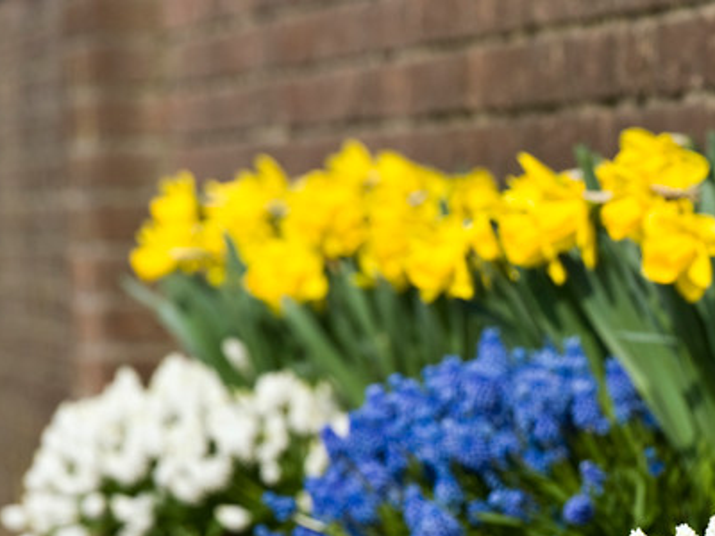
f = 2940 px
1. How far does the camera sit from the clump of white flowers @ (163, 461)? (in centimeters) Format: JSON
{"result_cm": 217.4}
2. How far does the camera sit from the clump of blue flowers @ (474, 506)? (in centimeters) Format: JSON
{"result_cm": 176.2}
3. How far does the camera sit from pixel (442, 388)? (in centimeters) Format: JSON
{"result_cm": 183.6}
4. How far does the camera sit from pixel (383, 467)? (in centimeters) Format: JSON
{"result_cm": 185.8}
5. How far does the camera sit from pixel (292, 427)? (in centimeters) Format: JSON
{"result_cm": 216.9}
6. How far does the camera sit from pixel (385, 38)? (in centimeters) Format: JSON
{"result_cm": 260.3}
